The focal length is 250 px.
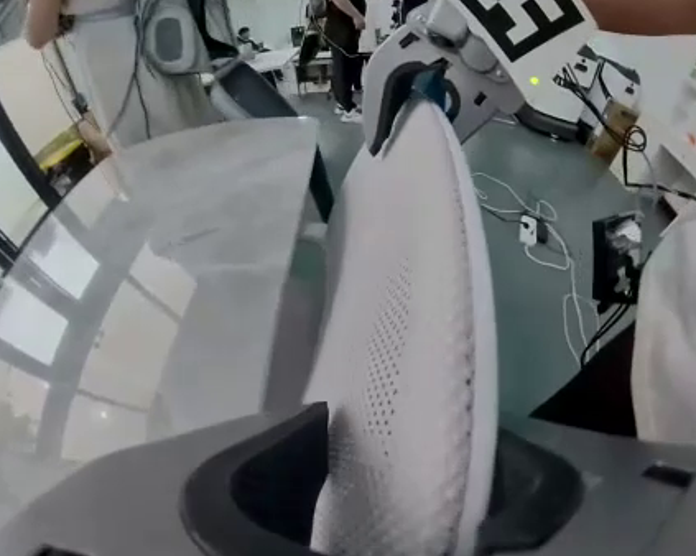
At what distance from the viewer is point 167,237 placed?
1.026ft

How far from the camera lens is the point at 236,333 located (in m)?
0.218

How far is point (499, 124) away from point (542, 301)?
7.367 feet

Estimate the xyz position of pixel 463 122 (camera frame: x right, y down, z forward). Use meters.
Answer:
(0.090, -0.128, 0.169)

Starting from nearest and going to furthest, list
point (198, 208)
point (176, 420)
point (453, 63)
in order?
point (453, 63) < point (176, 420) < point (198, 208)

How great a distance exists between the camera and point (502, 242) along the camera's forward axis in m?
1.193

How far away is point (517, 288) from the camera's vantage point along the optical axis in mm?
1029

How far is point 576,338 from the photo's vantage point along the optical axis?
83.5 cm

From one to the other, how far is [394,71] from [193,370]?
11.53 inches

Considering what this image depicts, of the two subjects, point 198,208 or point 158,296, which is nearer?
point 158,296

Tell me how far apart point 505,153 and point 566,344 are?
5.597 ft

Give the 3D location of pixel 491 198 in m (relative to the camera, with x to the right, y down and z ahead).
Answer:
(0.922, -0.532, 1.420)

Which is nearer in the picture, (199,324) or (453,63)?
(453,63)

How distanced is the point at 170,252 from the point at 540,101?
353.2 cm

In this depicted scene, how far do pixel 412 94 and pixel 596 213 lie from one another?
6.941 ft

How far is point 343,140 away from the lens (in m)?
1.980

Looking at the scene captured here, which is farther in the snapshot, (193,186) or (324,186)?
(324,186)

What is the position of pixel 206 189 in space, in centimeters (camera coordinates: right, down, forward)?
(-22.7, -13.9, 36.6)

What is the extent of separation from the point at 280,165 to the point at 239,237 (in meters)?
0.163

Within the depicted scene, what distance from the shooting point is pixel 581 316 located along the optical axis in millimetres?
886

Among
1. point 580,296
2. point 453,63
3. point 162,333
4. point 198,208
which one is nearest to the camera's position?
point 453,63

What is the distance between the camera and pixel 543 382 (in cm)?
77.7

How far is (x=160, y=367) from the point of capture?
0.205 metres
